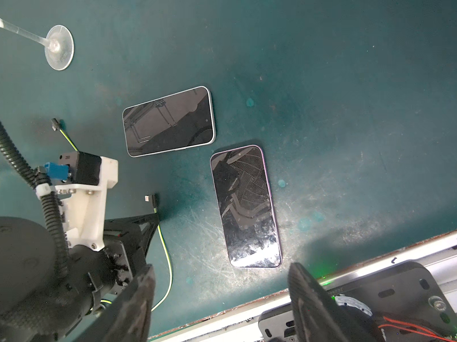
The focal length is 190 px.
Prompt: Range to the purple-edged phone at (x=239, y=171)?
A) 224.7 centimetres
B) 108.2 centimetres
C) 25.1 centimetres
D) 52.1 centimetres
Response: C

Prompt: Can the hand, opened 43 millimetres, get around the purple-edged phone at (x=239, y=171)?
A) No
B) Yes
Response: A

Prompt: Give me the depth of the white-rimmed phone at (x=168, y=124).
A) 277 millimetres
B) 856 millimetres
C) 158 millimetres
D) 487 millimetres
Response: A

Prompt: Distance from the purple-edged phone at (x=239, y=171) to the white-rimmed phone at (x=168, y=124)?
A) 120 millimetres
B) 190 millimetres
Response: A

